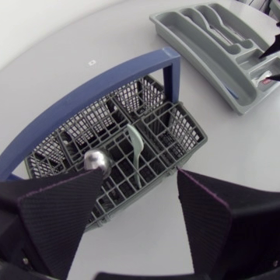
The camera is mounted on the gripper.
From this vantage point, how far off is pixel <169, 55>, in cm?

~14.1 cm

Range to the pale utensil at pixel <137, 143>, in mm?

~181 mm

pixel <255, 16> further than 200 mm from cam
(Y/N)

Y

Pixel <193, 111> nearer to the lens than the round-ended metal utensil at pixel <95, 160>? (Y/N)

N

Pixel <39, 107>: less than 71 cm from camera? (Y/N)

Y

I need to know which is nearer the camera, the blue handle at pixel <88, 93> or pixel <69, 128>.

the blue handle at pixel <88, 93>

